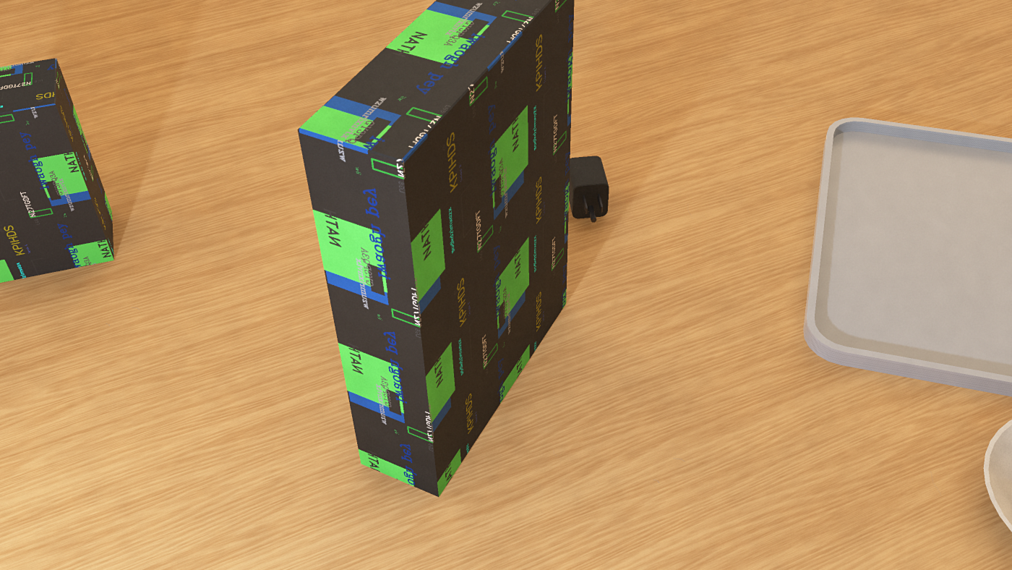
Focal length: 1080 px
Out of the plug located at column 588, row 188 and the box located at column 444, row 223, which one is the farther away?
The plug
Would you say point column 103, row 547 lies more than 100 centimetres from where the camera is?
No
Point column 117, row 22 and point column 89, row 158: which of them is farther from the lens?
Point column 117, row 22
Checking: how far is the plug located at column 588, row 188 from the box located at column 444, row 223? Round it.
32 centimetres
